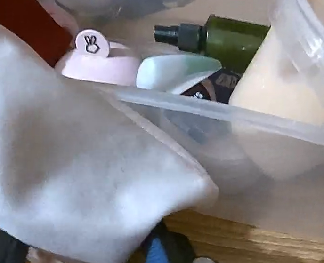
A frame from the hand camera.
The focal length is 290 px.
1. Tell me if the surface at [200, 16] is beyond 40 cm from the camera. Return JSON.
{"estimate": false}
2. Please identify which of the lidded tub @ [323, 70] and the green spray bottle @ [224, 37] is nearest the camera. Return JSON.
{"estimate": "lidded tub"}
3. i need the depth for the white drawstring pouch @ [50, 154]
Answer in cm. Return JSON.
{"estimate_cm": 8.1}
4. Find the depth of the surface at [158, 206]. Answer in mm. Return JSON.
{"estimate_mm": 93}
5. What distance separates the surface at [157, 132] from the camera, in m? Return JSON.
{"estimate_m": 0.098}
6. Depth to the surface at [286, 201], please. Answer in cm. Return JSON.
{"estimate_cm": 11.7}
